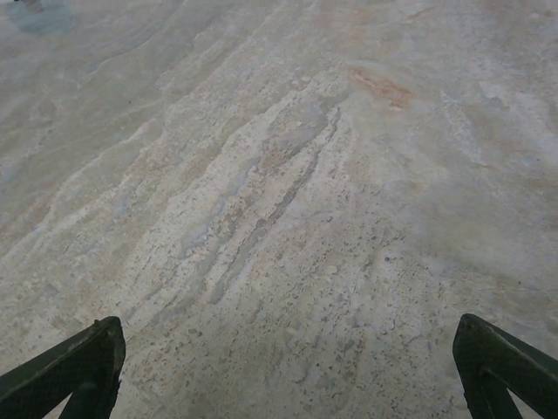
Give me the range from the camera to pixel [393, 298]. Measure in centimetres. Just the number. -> 12.3
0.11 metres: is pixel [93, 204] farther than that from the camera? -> Yes
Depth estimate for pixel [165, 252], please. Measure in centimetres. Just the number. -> 14.9
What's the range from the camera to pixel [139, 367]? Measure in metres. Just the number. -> 0.119
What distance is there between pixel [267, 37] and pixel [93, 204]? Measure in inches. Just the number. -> 7.3
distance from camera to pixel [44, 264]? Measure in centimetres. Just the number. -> 15.3
